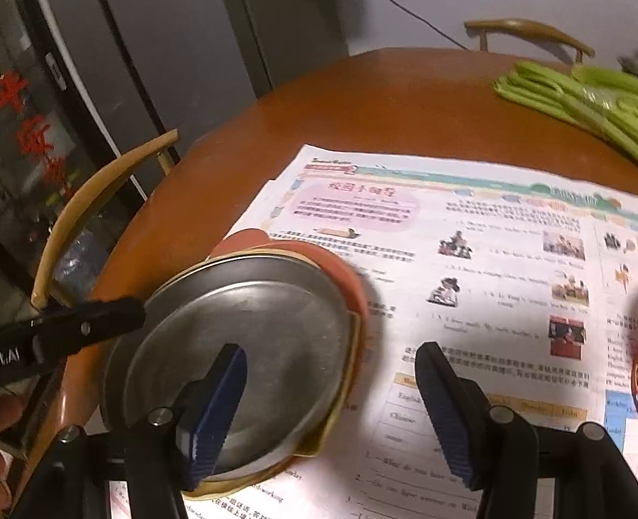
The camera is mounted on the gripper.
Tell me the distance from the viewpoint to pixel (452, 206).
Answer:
around 9.6 inches
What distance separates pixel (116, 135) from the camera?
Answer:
around 48.1 inches
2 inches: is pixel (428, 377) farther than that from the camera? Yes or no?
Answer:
yes
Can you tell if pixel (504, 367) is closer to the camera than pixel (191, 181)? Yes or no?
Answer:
yes
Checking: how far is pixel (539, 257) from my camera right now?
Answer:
around 7.5 inches
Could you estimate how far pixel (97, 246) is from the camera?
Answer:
around 48.1 inches
